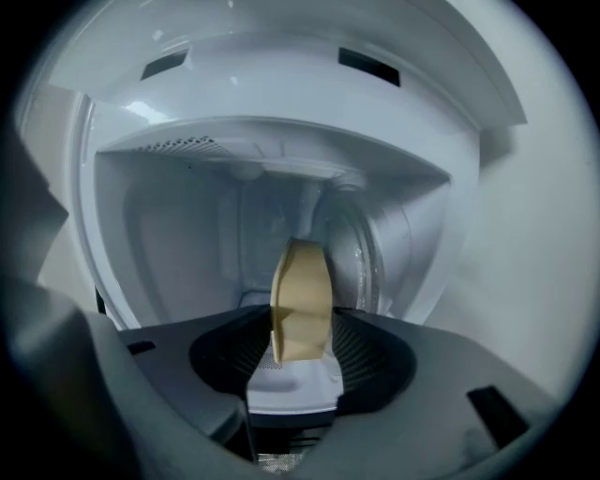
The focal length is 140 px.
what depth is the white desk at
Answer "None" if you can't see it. None
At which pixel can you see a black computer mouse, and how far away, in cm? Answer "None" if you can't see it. None
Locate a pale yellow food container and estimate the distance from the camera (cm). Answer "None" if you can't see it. (301, 303), 9.7 cm
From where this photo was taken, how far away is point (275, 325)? Approximately 9.6 cm
